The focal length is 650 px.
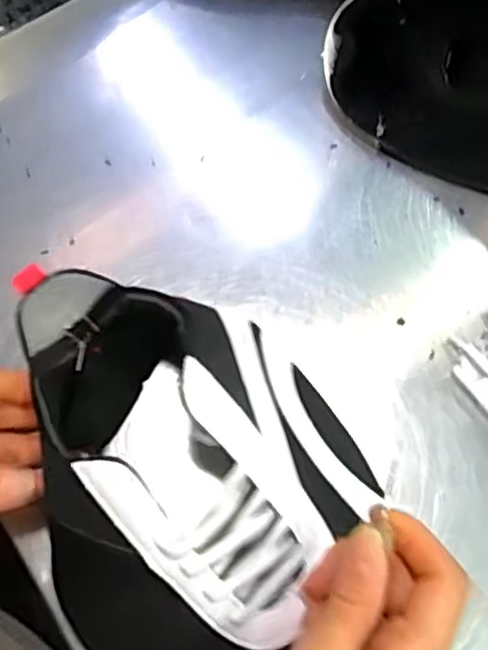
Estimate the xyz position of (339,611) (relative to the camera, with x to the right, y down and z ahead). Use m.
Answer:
(0.036, 0.108, 0.273)

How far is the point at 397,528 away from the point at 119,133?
0.315m

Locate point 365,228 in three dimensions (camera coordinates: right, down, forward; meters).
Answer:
(0.081, -0.068, 0.432)

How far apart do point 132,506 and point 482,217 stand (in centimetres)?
29.6

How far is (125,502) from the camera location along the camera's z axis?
29.7cm

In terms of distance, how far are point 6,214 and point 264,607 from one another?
287 mm

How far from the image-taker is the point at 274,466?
32.6 cm

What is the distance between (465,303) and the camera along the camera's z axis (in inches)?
16.23

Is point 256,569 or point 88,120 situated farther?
point 88,120

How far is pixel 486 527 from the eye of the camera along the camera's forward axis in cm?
37.7

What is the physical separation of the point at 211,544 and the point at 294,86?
1.062 feet

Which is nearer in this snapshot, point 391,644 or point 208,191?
point 391,644

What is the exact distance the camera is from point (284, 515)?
324 mm

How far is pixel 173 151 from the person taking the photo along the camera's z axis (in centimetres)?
44.7

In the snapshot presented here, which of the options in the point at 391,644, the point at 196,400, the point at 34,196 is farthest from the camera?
the point at 34,196

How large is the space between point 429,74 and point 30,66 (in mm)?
300

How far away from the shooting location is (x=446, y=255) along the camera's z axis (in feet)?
1.403

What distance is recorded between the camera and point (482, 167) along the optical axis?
0.445 meters

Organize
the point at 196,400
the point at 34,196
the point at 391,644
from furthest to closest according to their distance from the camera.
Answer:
1. the point at 34,196
2. the point at 196,400
3. the point at 391,644

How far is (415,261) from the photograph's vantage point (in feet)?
1.394

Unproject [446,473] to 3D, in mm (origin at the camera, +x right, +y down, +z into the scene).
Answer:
(112, 79, 384)

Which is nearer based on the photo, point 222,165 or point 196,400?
point 196,400

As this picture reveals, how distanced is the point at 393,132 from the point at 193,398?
0.848ft
